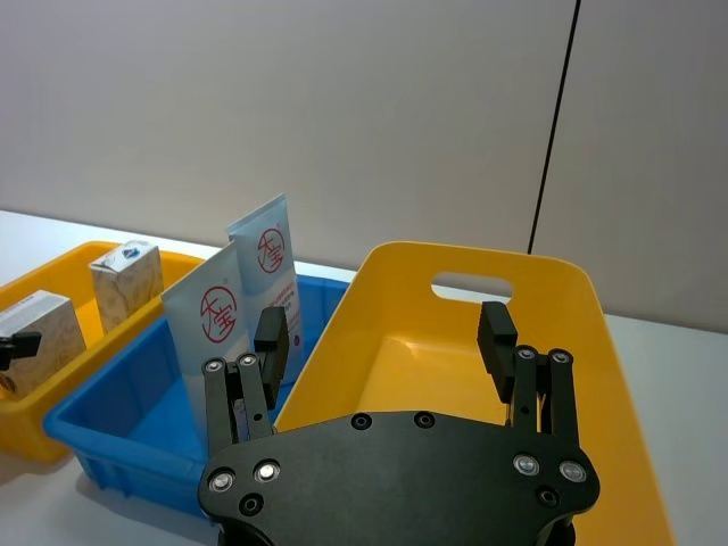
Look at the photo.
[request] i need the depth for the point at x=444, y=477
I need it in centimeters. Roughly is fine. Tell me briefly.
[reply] The range from the camera to the point at x=444, y=477 is 11 centimeters.
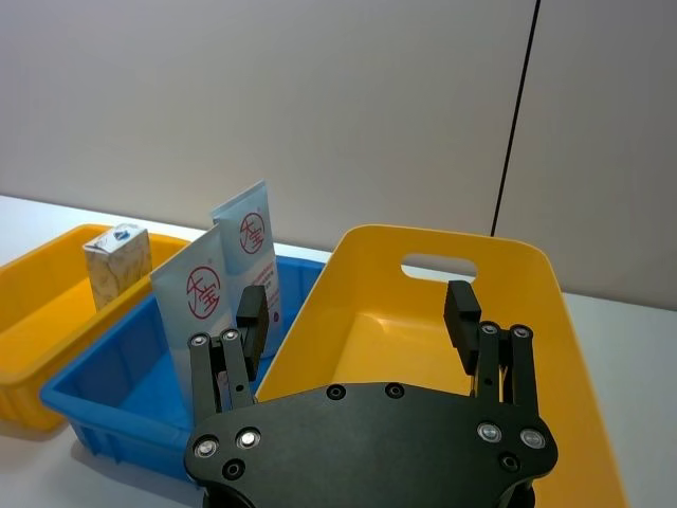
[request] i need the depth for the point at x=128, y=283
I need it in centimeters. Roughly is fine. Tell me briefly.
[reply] The range from the camera to the point at x=128, y=283 is 47 centimeters.
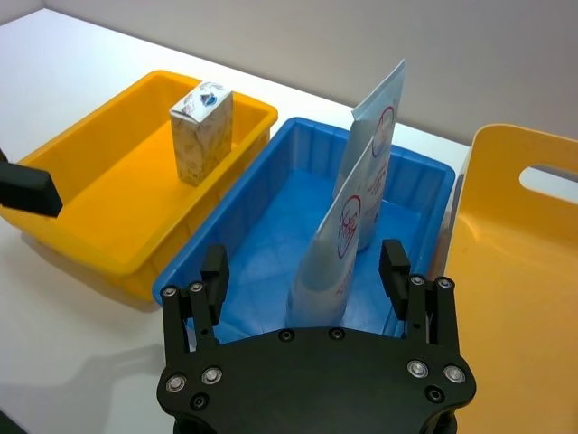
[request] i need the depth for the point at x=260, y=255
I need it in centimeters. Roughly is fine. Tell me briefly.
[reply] The range from the camera to the point at x=260, y=255 is 37 centimeters.
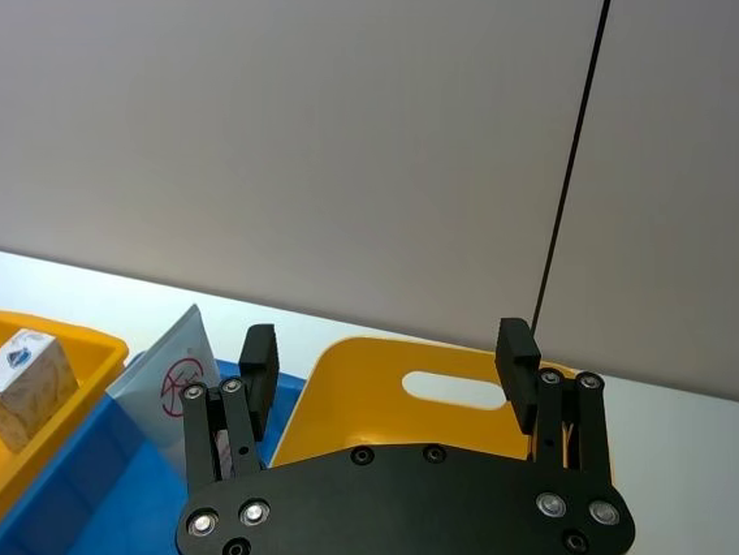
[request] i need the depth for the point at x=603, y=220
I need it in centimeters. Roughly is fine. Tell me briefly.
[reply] The range from the camera to the point at x=603, y=220 is 41 centimeters.
